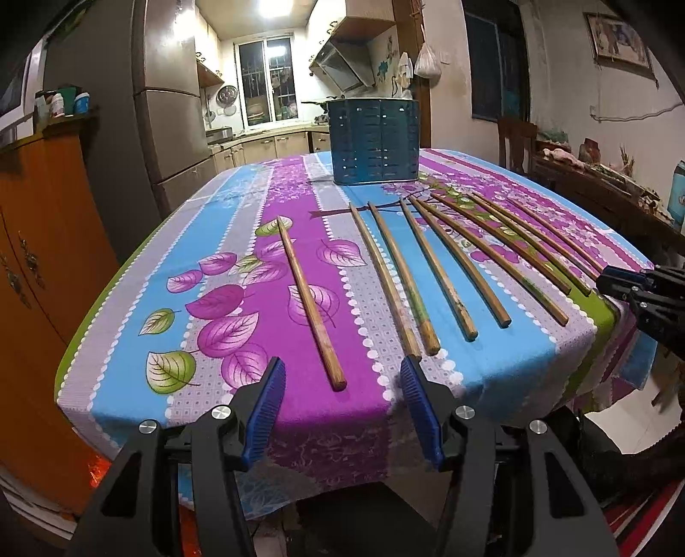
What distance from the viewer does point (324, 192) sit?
14.67 inches

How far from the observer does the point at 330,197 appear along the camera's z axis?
0.352 metres

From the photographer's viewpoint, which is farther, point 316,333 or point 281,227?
point 281,227

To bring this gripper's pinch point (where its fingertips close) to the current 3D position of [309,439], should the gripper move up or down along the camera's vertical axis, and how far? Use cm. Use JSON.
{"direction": "down", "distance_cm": 3.9}

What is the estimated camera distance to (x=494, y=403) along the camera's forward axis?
0.127 meters

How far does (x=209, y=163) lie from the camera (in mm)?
1091

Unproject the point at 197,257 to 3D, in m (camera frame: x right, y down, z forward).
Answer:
(-0.152, -0.037, 0.246)

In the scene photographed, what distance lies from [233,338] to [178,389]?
0.160 feet

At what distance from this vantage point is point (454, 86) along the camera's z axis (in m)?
1.214

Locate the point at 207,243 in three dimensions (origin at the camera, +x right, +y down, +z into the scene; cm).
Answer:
(-15.3, -5.6, 27.1)

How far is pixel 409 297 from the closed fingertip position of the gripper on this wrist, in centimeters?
7.0

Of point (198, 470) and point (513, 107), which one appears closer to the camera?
point (198, 470)

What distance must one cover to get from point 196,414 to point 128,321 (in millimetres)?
131

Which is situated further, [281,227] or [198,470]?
[281,227]

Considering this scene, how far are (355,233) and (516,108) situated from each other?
245.4cm

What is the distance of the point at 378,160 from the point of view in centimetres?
37.3

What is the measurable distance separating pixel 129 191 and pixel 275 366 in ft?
3.181

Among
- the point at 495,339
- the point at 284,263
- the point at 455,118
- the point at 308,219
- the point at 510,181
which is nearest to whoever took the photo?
the point at 495,339

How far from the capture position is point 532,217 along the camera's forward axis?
0.280 m

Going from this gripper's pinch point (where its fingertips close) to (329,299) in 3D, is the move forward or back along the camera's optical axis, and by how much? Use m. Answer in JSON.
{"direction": "forward", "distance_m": 0.048}

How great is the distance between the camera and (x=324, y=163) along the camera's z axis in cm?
57.6

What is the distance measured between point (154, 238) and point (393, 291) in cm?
35.2

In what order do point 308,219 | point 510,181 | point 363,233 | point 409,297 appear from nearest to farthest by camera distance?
point 409,297 → point 363,233 → point 308,219 → point 510,181

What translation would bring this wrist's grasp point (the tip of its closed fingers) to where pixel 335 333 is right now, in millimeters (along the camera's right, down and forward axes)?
(-3, -10, 23)

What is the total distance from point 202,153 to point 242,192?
88.6 cm

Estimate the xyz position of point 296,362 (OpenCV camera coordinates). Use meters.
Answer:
(-0.025, 0.038, 0.139)

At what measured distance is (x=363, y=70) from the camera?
5.680 feet
